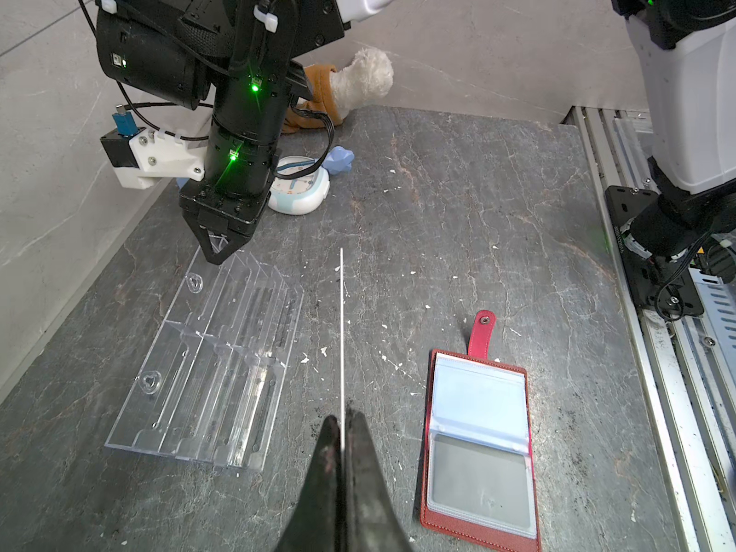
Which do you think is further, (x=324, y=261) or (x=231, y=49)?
(x=324, y=261)

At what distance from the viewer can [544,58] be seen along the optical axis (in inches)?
22.50

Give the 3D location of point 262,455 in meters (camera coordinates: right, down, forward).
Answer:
(-0.110, 0.173, 0.320)

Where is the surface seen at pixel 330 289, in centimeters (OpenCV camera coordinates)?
(-5.2, 1.6, 41.8)

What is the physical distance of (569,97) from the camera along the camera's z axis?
2.029ft

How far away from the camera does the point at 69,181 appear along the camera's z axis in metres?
0.392

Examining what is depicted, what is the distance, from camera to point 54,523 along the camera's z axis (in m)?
0.285

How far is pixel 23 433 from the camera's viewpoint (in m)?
0.321

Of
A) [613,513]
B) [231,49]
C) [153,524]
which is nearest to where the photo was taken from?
[231,49]

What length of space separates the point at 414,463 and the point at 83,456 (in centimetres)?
34.6

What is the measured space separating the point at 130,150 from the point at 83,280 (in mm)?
288

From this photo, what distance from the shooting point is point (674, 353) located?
15.22 inches

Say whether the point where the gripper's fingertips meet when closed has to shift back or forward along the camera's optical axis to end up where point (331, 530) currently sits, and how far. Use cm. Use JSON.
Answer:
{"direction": "back", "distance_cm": 3.5}

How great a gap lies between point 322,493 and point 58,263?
537 mm

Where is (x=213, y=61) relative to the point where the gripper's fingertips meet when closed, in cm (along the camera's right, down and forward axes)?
(-10.1, -18.7, 10.6)

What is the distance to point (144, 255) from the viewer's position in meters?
0.440

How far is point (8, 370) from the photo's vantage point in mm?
359

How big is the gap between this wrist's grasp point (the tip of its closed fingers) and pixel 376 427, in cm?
26.2

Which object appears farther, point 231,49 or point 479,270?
point 479,270

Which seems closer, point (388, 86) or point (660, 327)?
point (660, 327)

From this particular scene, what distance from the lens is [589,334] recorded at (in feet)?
1.295

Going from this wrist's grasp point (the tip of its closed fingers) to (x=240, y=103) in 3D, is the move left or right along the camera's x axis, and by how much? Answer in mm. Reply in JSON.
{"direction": "left", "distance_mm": 87}

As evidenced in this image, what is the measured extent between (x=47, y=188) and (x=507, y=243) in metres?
0.629

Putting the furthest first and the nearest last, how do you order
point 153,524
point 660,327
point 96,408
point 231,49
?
point 660,327, point 96,408, point 153,524, point 231,49

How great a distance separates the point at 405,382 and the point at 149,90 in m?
0.348

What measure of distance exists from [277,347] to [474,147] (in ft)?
1.535

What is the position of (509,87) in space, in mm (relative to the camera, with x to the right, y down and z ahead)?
(279, -350, 620)
